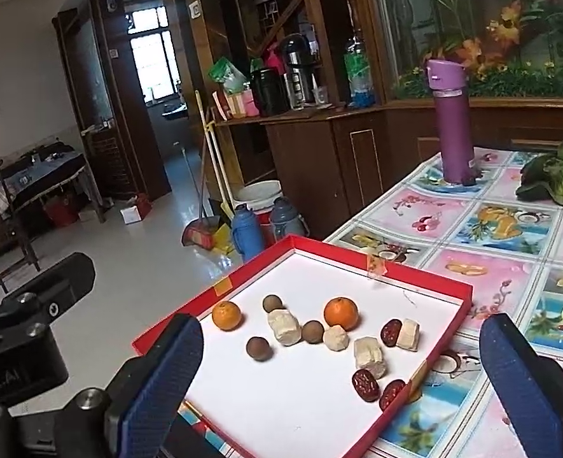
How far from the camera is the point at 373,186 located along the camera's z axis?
1.694 m

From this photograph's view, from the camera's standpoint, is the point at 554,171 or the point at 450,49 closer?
the point at 554,171

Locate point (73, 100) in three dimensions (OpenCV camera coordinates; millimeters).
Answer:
(-2622, -1505, 4171)

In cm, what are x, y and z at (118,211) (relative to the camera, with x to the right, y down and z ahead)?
(-160.9, -15.1, 362.4)

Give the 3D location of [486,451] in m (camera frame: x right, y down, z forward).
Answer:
(0.137, 0.161, 0.217)

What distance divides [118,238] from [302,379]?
2.956 m

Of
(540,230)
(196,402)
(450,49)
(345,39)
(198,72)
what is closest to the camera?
(196,402)

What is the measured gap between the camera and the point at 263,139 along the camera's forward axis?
2326 mm

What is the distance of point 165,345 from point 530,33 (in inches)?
58.20

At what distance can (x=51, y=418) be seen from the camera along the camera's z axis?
7.7 cm

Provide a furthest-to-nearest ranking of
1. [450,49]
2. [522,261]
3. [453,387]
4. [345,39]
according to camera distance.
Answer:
[345,39] → [450,49] → [522,261] → [453,387]

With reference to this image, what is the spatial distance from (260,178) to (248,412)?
2113 mm

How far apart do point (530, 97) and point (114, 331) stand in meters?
2.082

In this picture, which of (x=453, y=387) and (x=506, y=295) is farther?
(x=506, y=295)

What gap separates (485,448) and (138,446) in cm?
25.1

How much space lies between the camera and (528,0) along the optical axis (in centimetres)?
98.3

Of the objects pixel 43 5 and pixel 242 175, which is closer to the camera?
pixel 242 175

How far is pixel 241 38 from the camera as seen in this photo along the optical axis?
2106mm

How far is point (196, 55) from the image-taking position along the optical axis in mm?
2097

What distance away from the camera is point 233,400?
0.324 metres

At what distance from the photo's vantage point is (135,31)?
15.550ft

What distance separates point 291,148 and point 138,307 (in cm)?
113.9

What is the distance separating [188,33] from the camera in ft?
6.766
